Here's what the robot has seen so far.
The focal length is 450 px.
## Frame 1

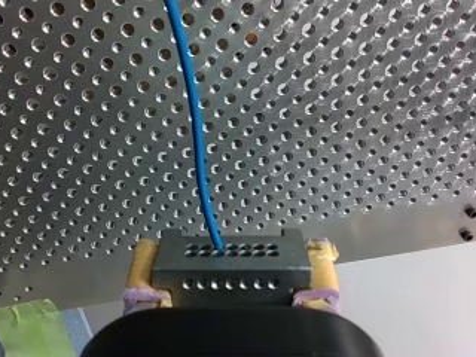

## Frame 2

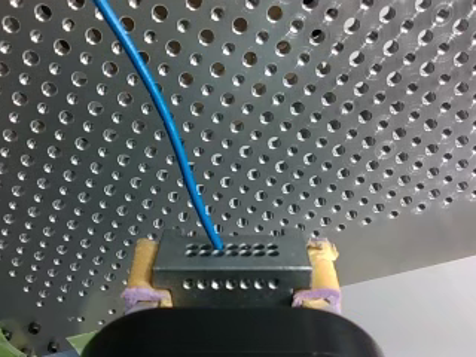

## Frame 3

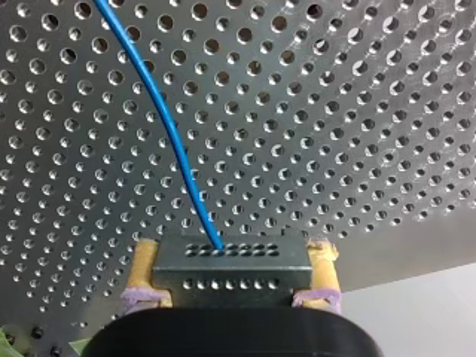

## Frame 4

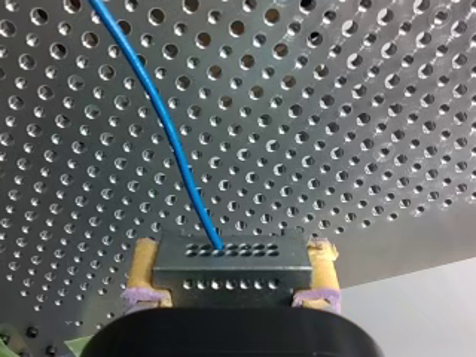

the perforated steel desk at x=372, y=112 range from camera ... 29.0cm.
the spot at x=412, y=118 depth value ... 29.8cm.
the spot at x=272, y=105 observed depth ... 28.4cm.
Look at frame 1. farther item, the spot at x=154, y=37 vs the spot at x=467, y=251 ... The spot at x=467, y=251.
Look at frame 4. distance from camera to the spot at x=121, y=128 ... 28.4cm.
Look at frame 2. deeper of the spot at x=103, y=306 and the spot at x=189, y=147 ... The spot at x=103, y=306.
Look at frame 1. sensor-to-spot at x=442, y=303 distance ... 52.6cm.
